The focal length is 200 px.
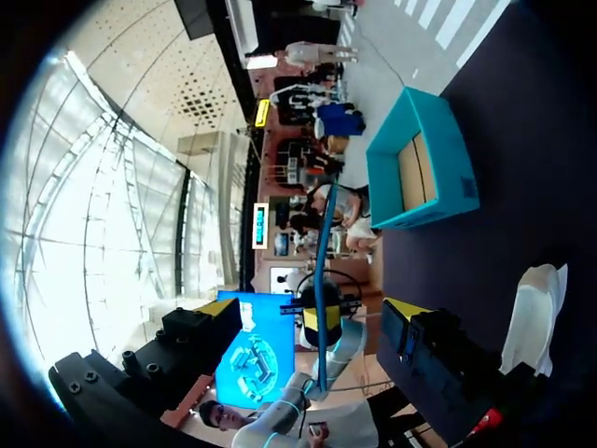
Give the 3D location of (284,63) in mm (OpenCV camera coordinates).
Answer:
(-855, -5156, 4460)

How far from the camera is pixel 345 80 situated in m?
3.864

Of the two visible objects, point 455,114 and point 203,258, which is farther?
point 203,258

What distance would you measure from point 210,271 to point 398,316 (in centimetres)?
682.7

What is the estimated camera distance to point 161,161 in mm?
4419

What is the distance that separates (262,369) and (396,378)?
1.065 meters

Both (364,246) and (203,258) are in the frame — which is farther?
(203,258)

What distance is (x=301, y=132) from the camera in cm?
627.6

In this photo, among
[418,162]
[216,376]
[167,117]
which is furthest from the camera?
[167,117]

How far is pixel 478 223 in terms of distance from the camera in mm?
320

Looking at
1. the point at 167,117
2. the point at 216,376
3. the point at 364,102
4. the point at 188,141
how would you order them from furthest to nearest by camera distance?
the point at 188,141 → the point at 167,117 → the point at 364,102 → the point at 216,376

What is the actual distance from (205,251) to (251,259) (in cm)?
171.6

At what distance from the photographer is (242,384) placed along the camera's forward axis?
3.673 ft

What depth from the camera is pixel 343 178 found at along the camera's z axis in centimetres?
481.6

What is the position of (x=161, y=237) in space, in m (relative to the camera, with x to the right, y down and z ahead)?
(-4.302, 0.224, 4.458)

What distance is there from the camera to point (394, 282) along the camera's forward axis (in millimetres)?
751

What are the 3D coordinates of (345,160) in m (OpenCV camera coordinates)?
(0.840, -1.716, 4.591)

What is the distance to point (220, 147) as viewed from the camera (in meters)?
5.553

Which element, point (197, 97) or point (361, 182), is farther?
point (197, 97)

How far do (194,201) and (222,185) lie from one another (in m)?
1.107

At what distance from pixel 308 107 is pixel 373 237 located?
165.18 inches

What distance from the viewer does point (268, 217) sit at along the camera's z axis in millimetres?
7003

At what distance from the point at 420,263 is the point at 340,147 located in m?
4.386
